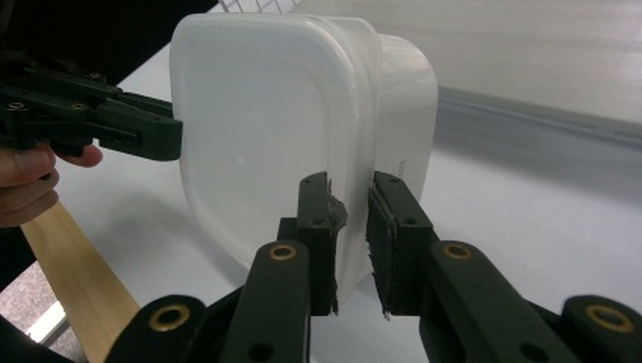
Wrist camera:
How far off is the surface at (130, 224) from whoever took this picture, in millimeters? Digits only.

282

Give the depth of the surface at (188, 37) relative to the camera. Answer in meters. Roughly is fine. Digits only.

0.16

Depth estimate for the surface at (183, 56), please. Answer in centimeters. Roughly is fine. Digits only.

17

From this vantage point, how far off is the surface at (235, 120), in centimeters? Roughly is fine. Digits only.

16

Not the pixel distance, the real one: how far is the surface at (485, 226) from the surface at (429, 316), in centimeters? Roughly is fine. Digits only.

13

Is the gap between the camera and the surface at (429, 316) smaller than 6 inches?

yes

